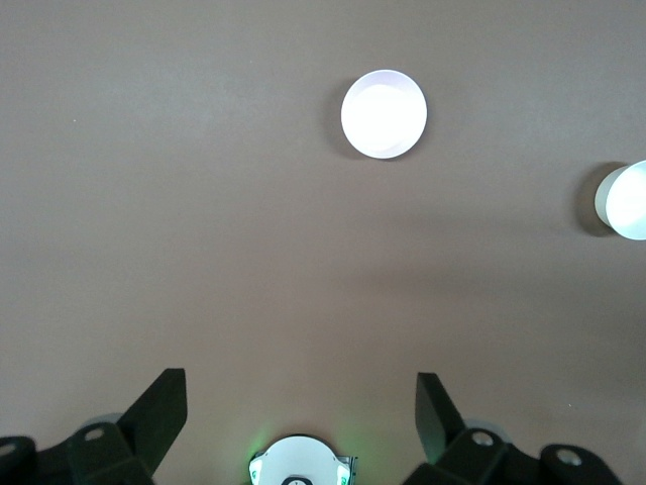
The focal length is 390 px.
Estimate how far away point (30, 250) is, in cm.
64.7
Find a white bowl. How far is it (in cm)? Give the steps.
Pixel: (626, 200)
Edge pixels: (619, 168), (619, 234)
Span in the image = 234 - 168 = 66 px
Actual span ≈ 10.1 cm
Distance = focal length * actual span / span in the image = 390 * 10.1 / 66 = 59.7 cm
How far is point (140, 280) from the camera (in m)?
0.658
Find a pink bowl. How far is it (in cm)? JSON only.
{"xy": [385, 114], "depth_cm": 59.1}
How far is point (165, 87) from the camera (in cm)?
58.4
